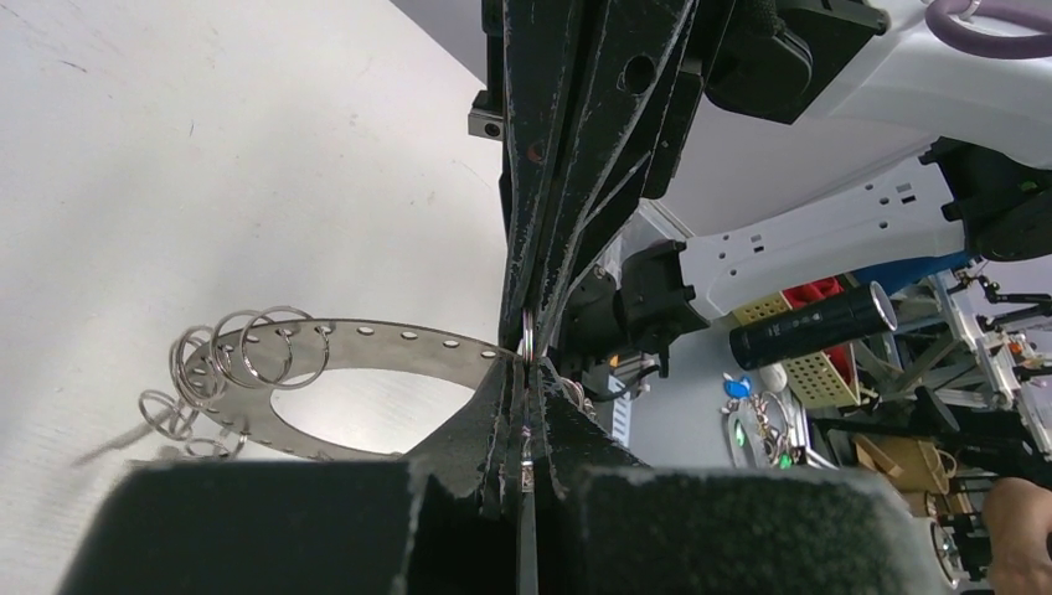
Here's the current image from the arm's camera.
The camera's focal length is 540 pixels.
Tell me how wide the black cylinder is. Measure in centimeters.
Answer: 6.3
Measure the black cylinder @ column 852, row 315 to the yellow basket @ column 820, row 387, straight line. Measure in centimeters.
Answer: 22.6
